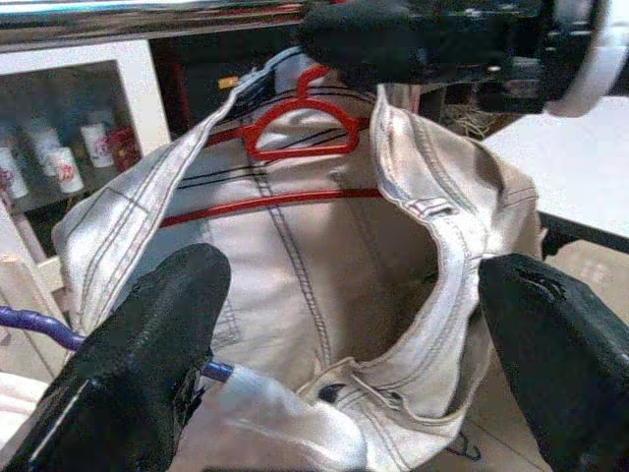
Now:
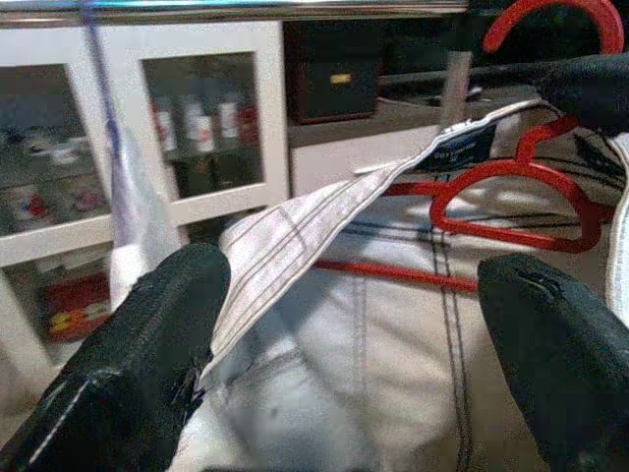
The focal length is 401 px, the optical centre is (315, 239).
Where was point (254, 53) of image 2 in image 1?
[115, 62]
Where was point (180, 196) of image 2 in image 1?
[46, 255]
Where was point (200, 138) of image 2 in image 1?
[61, 176]
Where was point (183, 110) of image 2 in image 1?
[31, 140]
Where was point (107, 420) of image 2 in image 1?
on the gripper
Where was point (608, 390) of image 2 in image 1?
on the gripper
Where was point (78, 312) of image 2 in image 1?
out of view
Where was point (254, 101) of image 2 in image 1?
[127, 120]
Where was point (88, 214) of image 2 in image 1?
out of view
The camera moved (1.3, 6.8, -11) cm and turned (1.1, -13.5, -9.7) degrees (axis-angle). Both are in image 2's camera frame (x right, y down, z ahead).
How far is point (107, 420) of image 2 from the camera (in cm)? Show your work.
Match in image 1: it moves with the camera, so can't triangulate
Depth by eye ≈ 5.8 cm
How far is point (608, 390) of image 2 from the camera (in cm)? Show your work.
Match in image 1: it moves with the camera, so can't triangulate
Depth by eye ≈ 6.0 cm
